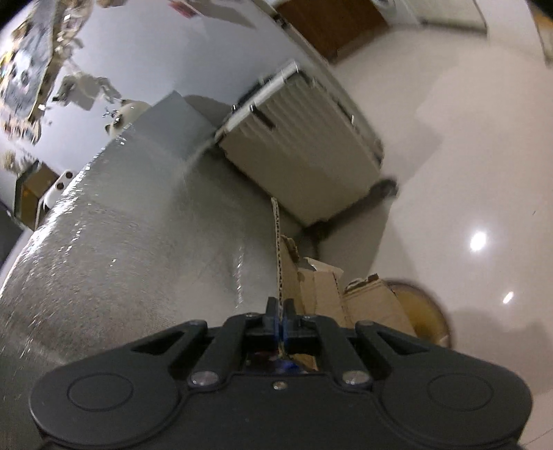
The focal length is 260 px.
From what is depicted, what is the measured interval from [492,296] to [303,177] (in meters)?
0.637

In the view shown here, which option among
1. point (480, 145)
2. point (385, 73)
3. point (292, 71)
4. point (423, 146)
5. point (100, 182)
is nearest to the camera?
point (100, 182)

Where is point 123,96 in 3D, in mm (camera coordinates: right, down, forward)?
(-610, -551, 728)

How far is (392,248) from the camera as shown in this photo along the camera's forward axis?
2.402 feet

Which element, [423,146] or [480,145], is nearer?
[480,145]

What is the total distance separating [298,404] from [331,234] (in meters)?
0.925

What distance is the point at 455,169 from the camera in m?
0.684

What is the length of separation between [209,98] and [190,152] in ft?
1.026

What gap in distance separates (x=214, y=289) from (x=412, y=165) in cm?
80.0

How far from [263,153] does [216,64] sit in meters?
0.377

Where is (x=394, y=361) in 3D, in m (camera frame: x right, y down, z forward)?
(0.030, 0.033, 0.060)

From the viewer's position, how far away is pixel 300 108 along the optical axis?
623mm

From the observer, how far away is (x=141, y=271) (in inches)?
13.90

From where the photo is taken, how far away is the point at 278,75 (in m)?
0.607

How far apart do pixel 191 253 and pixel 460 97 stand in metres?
1.183

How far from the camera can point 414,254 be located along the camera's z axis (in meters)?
0.667

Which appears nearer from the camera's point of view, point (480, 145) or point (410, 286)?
point (410, 286)

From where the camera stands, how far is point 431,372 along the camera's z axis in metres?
0.052

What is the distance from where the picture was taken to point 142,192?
42.9cm

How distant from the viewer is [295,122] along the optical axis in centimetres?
65.2

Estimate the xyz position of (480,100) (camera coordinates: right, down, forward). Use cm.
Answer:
(81.1, -57.4, 69.8)

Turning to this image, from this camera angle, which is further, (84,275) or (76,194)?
(76,194)

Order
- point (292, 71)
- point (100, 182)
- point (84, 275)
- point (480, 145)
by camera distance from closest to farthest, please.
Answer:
point (84, 275), point (100, 182), point (292, 71), point (480, 145)
